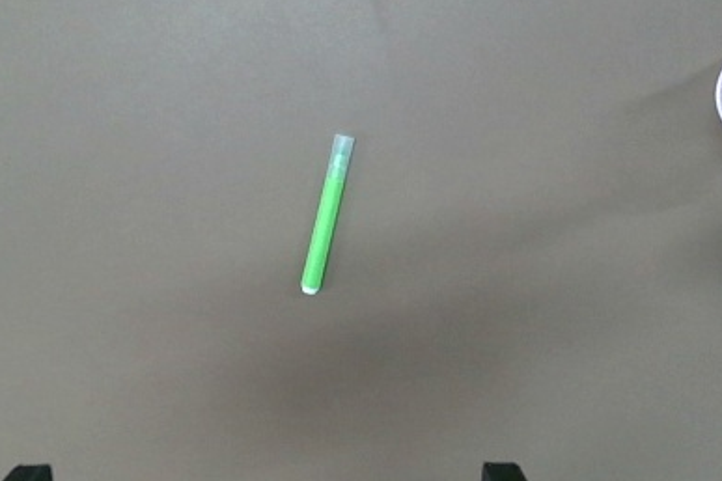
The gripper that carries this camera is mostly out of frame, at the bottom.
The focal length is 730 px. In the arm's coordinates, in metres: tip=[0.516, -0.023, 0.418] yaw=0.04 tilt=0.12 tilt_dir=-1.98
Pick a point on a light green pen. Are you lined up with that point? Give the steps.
Light green pen: pixel (340, 151)
Going straight down, the gripper lands at: (329, 180)
Offset right in the image ≈ 0.008 m
Offset up in the image ≈ 0.023 m
Image right, in the arm's axes = (cos(yaw), sin(yaw)) = (cos(0.04), sin(0.04)) = (0.999, 0.040)
Image up, in the arm's axes = (-sin(yaw), cos(yaw)) = (-0.040, 0.999)
Move = offset right * image right + offset up * image up = 0.008 * (0.999, 0.040) + 0.023 * (-0.040, 0.999) = (0.007, 0.023) m
Target = tip + move = (0.516, -0.023) + (0.007, 0.023) = (0.523, 0.000) m
Distance to move = sqrt(0.007^2 + 0.023^2) = 0.024 m
Lined up (within 0.02 m)? 0.024 >= 0.02, so no
